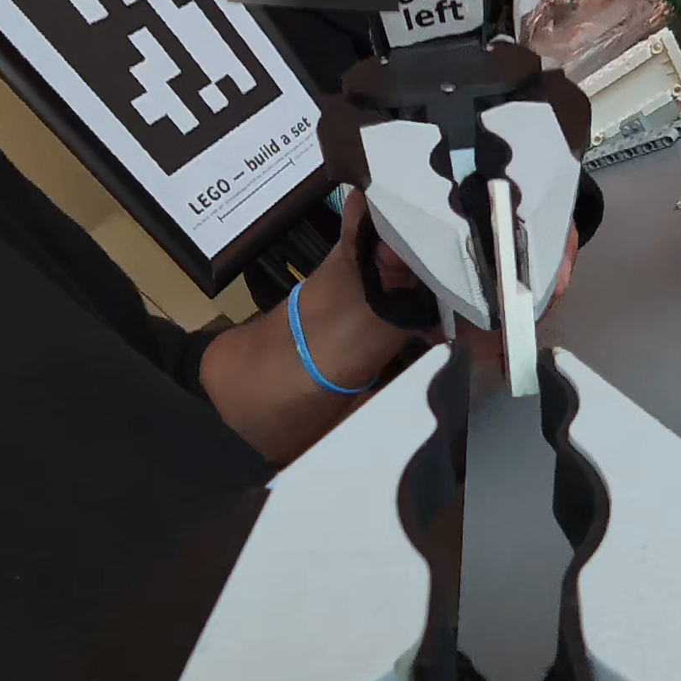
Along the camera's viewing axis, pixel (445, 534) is 28.3 cm out.
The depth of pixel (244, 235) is 65.4 cm.
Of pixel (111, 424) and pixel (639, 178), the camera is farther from pixel (639, 178).
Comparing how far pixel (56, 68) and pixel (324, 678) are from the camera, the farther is pixel (56, 68).
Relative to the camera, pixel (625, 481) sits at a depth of 8.7 cm.
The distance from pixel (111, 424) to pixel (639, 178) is 32.4 cm.
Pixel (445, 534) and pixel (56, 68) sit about 48.4 cm from each other.
